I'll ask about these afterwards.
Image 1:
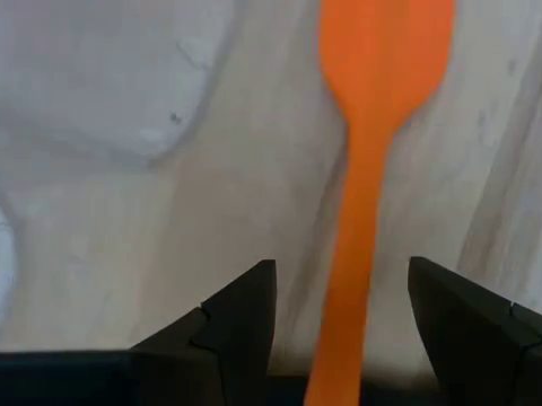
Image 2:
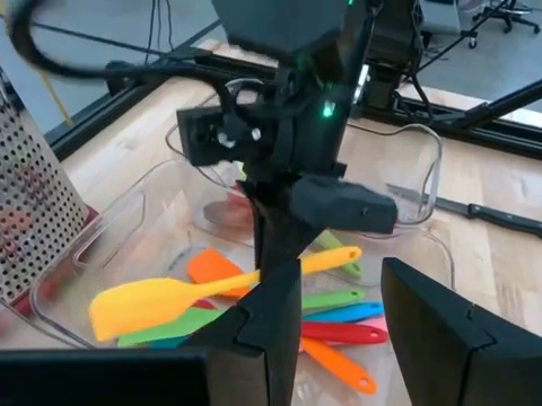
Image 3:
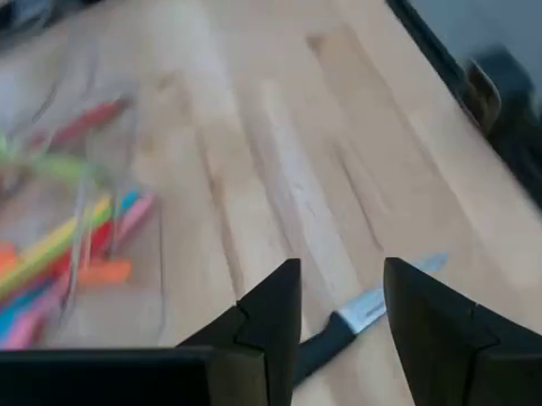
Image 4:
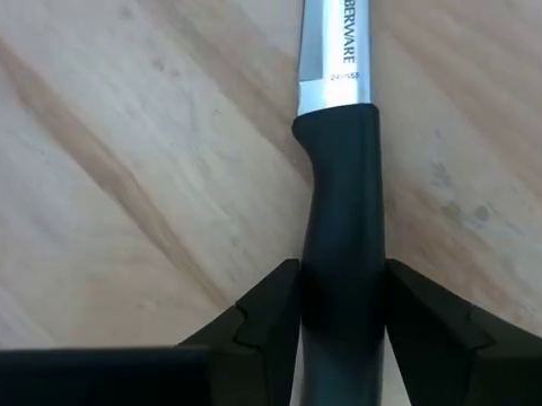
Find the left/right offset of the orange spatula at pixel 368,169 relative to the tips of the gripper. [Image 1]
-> 0.8cm to the right
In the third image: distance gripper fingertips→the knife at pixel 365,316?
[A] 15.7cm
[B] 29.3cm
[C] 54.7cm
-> [A] 15.7cm
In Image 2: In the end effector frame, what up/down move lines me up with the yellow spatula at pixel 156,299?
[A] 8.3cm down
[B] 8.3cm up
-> [A] 8.3cm down
